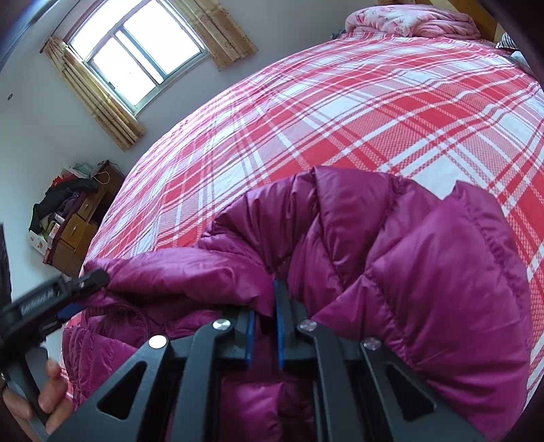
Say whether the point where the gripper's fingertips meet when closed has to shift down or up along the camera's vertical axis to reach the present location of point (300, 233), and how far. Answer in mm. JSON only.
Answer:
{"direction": "up", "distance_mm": 36}

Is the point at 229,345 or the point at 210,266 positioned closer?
the point at 229,345

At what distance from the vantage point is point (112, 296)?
12.6 cm

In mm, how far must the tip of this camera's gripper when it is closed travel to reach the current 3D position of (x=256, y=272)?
35

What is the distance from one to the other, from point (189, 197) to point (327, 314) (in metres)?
0.246

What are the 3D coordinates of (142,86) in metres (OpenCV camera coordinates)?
(-1.220, -1.427, 1.407)

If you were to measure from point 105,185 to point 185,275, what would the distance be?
2.276 m

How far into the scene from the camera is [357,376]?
5.4 centimetres

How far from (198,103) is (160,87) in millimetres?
445

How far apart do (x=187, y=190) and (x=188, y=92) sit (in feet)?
5.984

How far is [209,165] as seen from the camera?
0.296 m

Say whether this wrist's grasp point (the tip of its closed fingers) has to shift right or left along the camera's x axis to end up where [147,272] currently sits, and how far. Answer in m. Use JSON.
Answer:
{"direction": "left", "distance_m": 0.076}

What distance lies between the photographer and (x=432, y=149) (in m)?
0.112

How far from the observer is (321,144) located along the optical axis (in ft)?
0.604

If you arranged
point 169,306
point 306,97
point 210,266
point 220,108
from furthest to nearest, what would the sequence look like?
1. point 220,108
2. point 306,97
3. point 169,306
4. point 210,266

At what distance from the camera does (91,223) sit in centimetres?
139.4

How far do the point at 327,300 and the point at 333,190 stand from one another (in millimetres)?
57

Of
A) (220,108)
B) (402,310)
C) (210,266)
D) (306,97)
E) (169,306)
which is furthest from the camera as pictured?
(220,108)

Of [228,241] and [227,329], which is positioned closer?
[227,329]

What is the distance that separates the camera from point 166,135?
3.019 feet

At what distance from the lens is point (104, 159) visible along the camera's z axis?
1.722m

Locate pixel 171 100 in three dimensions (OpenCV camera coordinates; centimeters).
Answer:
(-89.3, -123.2, 152.3)

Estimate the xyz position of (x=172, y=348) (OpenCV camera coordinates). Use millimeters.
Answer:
(-35, 44, 63)

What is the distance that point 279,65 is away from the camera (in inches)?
25.79

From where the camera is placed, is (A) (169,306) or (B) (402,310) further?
(A) (169,306)

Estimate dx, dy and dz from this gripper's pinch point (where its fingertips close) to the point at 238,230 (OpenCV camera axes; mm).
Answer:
(-18, -37, 1)

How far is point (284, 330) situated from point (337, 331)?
0.025m
